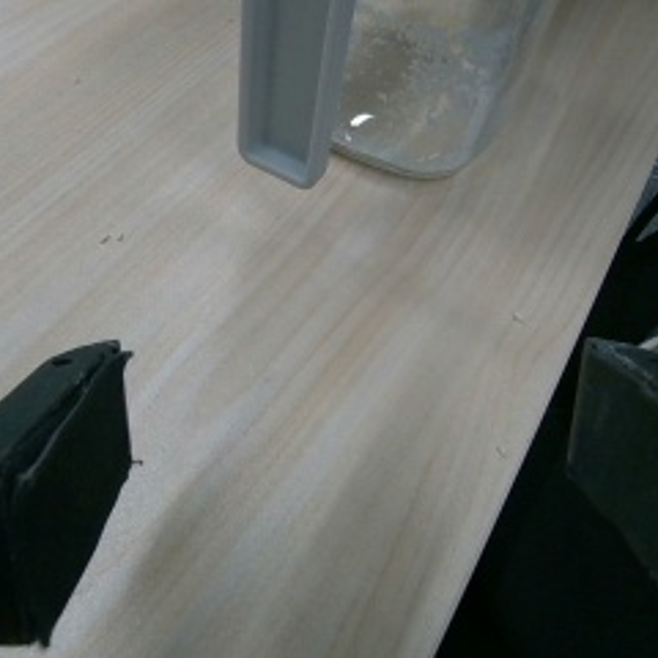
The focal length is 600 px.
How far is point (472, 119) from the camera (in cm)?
16.4
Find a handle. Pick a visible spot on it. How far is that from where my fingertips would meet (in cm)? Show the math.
Where the fingertips would meet: at (355, 368), depth ~ 11.4 cm
Handle: at (294, 39), depth ~ 12.0 cm
Ahead = object depth - fingertip depth = 12.0 - 11.4 = 0.6 cm
Right of the fingertips ~ -1.2 cm
Down from the fingertips ~ -6.6 cm
Straight-line distance = sqrt(ahead**2 + right**2 + down**2) = sqrt(0.6**2 + (-1.2)**2 + (-6.6)**2) = 6.7 cm
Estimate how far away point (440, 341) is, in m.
0.15
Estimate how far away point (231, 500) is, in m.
0.12
